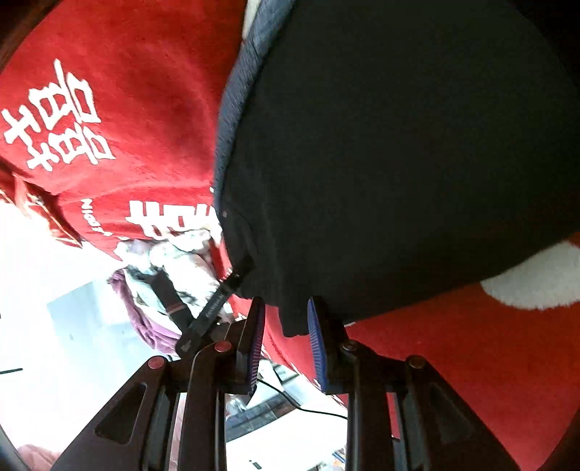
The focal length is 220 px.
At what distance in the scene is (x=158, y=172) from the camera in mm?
351

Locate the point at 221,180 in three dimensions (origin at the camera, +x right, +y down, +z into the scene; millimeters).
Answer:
(-69, -73, 230)

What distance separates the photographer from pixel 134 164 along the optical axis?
30.3cm

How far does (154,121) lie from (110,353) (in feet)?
9.560

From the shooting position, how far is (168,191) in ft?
1.613

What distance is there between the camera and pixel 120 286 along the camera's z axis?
2.534ft

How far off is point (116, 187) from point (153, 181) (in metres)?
0.101

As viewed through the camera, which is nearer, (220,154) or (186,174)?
(220,154)

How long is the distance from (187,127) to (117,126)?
0.345ft

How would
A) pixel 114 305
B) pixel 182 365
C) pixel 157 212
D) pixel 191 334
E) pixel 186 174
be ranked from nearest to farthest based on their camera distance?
pixel 182 365, pixel 191 334, pixel 186 174, pixel 157 212, pixel 114 305

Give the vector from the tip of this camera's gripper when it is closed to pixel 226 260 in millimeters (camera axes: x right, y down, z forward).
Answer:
(-174, 5, 523)

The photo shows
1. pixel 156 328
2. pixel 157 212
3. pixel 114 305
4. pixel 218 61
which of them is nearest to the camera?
pixel 218 61

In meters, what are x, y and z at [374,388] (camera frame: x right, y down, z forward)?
(0.028, 0.044, 0.054)

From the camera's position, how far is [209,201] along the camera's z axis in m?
0.580

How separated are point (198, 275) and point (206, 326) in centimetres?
46.5

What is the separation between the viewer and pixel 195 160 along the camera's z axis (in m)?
0.346

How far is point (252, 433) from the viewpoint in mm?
1837

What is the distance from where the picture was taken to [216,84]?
0.609ft

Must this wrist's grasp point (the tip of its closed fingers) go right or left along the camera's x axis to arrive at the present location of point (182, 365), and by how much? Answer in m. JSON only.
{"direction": "left", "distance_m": 0.041}

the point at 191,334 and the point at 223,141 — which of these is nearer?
the point at 223,141

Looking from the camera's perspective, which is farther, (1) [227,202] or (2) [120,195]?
(2) [120,195]

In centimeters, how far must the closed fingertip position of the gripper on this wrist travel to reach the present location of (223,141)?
14.6

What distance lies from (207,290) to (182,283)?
85 mm

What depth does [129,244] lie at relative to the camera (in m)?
0.649

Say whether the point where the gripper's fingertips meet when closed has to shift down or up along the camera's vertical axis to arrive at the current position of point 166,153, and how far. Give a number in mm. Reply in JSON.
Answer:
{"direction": "up", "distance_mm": 186}

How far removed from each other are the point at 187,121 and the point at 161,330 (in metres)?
0.812

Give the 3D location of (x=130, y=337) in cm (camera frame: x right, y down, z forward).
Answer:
(-194.6, 114.7, 215.2)
